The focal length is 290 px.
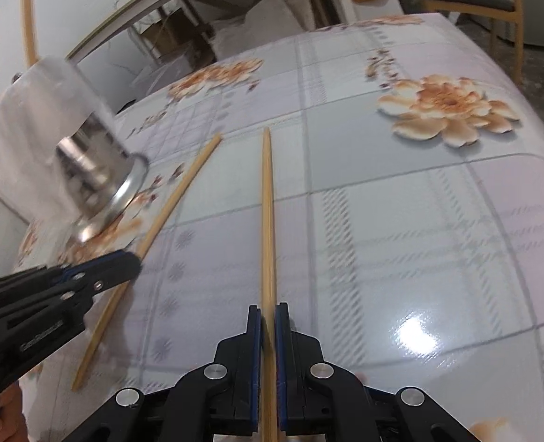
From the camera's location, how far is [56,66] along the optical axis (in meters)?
0.166

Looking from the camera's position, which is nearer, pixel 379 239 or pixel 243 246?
pixel 379 239

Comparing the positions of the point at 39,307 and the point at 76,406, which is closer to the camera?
the point at 39,307

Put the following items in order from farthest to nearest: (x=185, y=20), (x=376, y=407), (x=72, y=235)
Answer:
1. (x=185, y=20)
2. (x=72, y=235)
3. (x=376, y=407)

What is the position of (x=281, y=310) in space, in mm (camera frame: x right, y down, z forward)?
(4, 35, 110)

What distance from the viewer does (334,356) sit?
10.6cm

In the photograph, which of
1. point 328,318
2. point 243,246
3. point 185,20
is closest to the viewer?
point 328,318

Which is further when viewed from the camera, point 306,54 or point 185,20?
point 185,20

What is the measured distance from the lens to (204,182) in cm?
21.5

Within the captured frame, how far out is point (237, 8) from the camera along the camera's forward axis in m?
1.419

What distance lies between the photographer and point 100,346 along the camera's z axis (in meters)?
0.156

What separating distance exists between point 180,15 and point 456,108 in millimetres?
2008

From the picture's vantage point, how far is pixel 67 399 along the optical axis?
137 millimetres

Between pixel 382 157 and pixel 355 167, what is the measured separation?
0.058ft

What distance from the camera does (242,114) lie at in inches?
10.30

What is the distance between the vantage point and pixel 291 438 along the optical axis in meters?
0.089

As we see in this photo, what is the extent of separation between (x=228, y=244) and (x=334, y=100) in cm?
14.6

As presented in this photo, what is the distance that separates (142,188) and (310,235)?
0.591 ft

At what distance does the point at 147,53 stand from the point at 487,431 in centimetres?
195.7

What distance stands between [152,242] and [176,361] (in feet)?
0.309

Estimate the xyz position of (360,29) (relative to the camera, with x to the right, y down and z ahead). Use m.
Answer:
(0.118, -0.263, 0.316)

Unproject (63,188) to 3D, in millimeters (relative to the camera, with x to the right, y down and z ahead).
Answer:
(-173, -31, 193)

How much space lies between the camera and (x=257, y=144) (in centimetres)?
21.7
